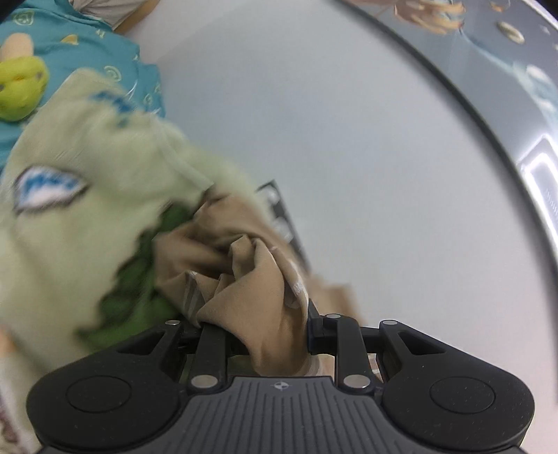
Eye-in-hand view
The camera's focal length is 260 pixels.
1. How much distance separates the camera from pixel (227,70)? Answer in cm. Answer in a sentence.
Seen from the camera, pixel (227,70) lies at a depth of 76 cm.
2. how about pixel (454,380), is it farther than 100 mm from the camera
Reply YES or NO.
NO.
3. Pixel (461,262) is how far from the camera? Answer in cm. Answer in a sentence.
Pixel (461,262) has a depth from the camera of 48 cm.
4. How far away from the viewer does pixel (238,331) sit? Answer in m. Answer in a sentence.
The camera sees pixel (238,331) at a depth of 0.09 m.
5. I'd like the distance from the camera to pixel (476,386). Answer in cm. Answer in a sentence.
Seen from the camera, pixel (476,386) lies at a depth of 5 cm.
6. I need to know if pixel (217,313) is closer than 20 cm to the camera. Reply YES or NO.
YES.
